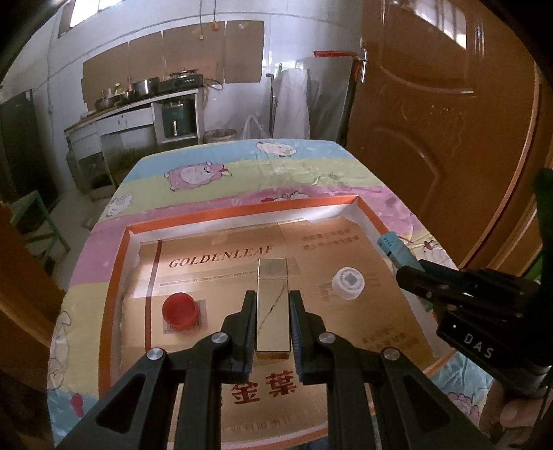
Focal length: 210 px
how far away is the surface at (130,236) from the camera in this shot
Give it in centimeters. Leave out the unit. 20.9
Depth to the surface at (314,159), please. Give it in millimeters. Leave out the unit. 424
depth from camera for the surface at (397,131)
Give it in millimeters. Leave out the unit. 599
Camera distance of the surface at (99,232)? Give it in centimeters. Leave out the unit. 24.1
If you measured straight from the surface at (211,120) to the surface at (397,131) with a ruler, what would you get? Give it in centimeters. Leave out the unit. 160.9
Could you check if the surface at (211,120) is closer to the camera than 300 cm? yes
